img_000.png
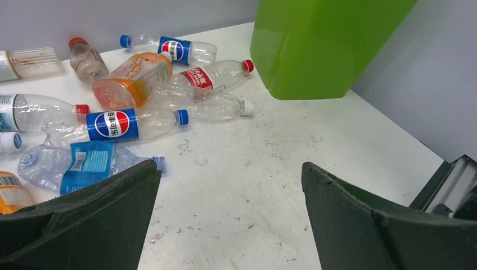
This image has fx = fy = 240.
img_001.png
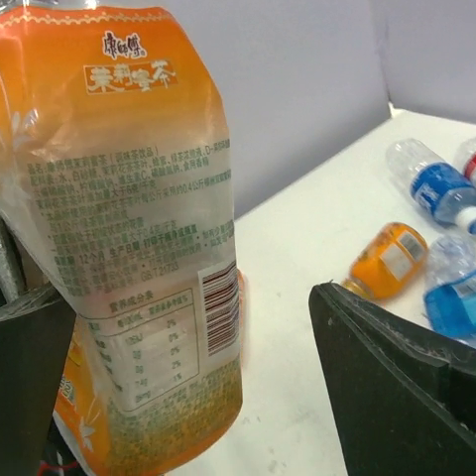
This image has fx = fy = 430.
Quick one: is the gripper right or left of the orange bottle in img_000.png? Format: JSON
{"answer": "right"}

